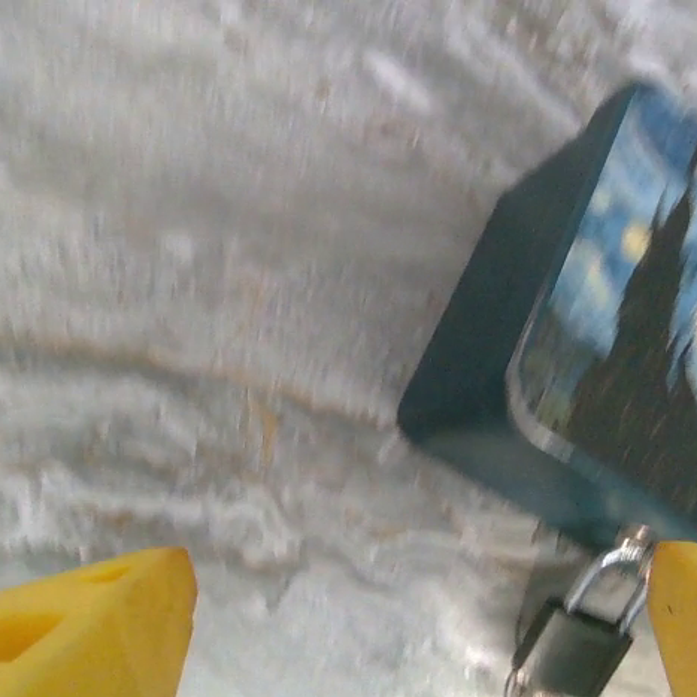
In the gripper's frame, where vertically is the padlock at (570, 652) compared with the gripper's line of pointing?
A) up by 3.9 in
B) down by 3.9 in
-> B)
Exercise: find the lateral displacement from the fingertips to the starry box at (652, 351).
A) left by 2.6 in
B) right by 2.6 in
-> B)
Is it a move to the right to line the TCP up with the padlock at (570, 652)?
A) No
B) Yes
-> B)
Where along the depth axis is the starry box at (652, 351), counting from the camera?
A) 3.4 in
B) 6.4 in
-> B)
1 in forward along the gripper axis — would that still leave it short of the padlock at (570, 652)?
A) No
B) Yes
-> B)
